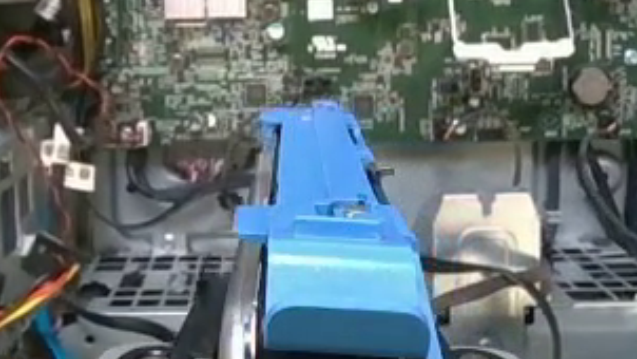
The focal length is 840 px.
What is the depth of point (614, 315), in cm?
38.3
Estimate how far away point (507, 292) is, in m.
0.380
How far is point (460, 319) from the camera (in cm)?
38.0
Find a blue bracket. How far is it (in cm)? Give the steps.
Position in the image: (344, 292)
Opposite edges: (261, 320), (428, 310)
Size in pixels = sqrt((428 - 261)**2 + (320 - 310)**2) = 167 px
Actual size ~ 2.0 cm
Distance from the camera = focal length * actual size / size in pixels = 840 * 2.0 / 167 = 10.1 cm
